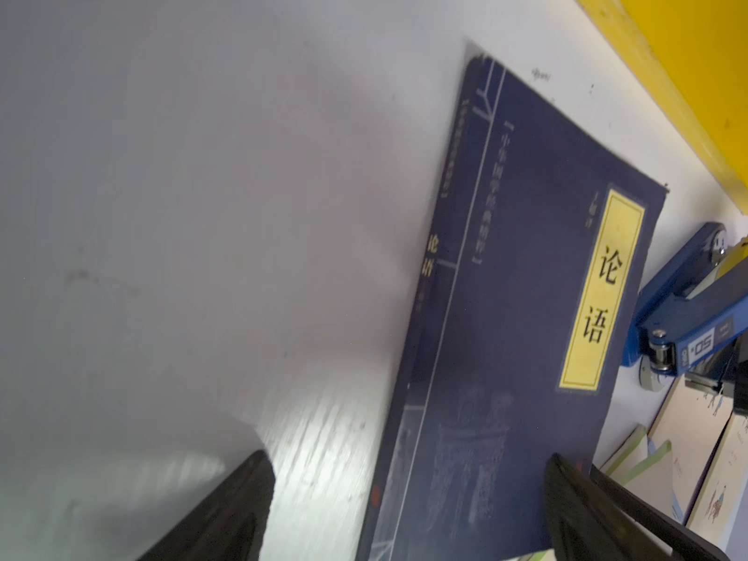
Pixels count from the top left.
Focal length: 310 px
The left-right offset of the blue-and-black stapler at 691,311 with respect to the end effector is 16.8 cm right.
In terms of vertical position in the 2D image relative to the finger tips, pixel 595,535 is further down.
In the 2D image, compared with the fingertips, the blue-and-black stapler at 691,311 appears higher.
